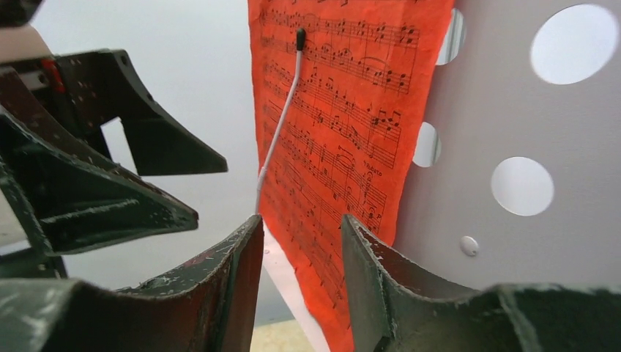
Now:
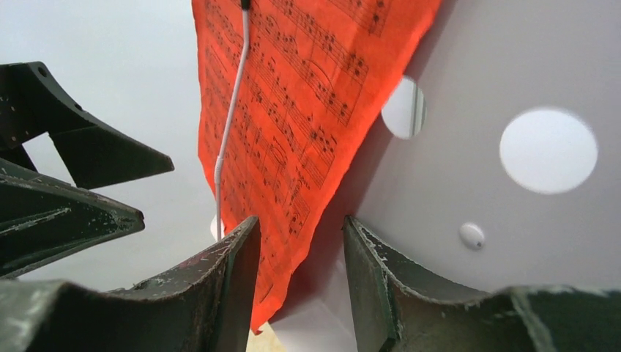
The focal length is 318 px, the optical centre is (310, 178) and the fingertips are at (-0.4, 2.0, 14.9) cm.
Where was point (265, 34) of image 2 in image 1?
[321, 62]
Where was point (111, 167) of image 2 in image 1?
[171, 160]
